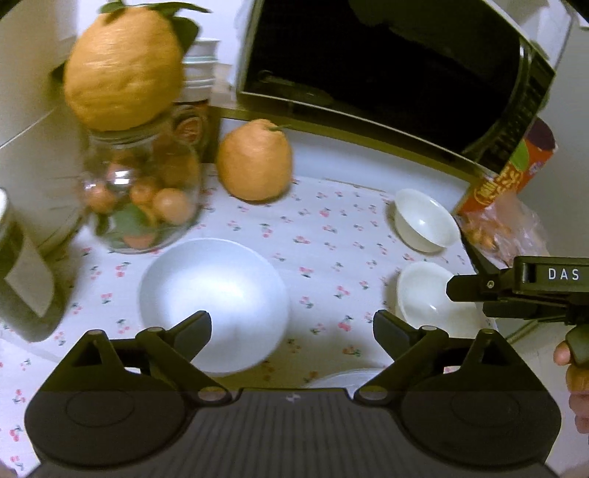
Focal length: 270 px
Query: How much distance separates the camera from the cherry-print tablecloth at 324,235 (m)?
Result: 0.296 meters
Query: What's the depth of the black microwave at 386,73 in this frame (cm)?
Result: 23.4 centimeters
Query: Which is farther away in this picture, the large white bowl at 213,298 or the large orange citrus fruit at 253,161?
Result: The large orange citrus fruit
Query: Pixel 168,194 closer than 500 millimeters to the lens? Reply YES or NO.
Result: YES
